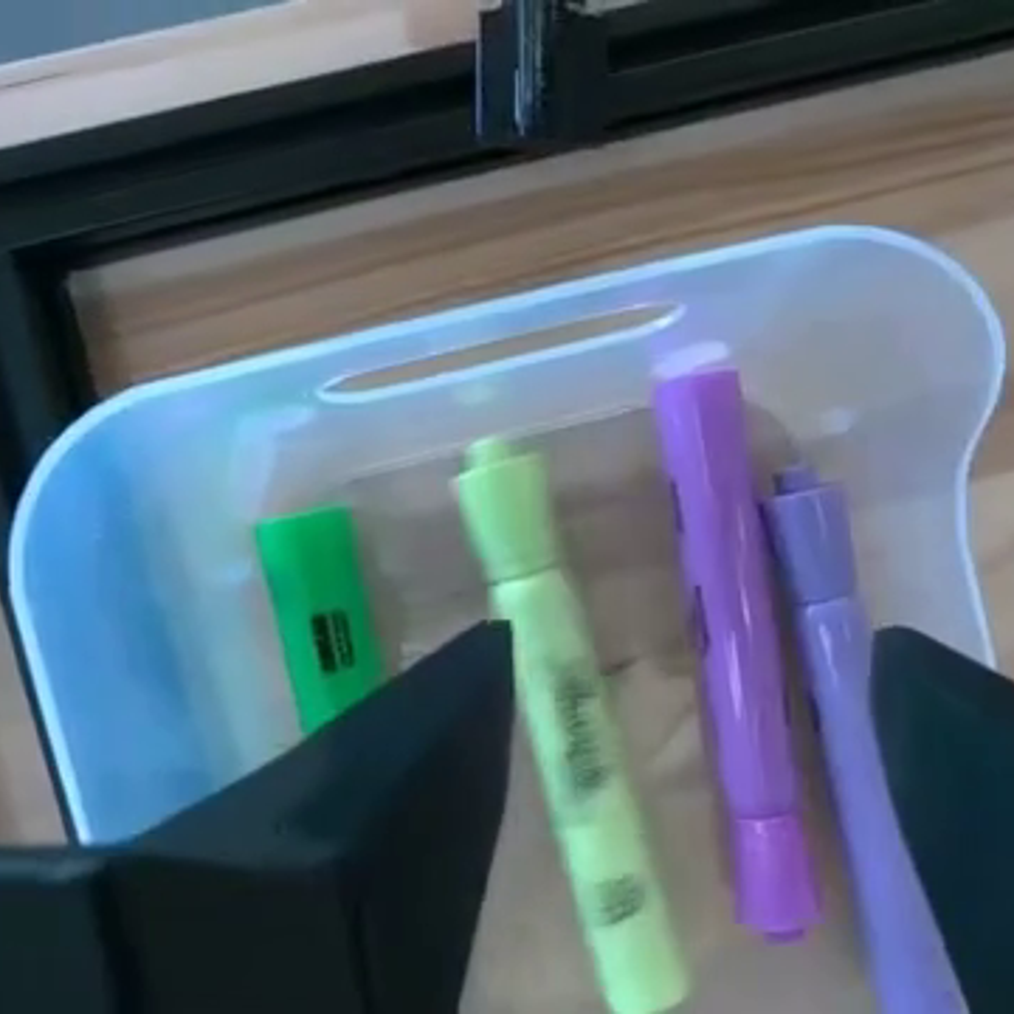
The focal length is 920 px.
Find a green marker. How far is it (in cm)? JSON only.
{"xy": [499, 488], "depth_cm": 18.8}
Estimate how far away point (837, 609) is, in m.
0.19
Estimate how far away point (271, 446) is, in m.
0.20
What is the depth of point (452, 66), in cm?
19.2
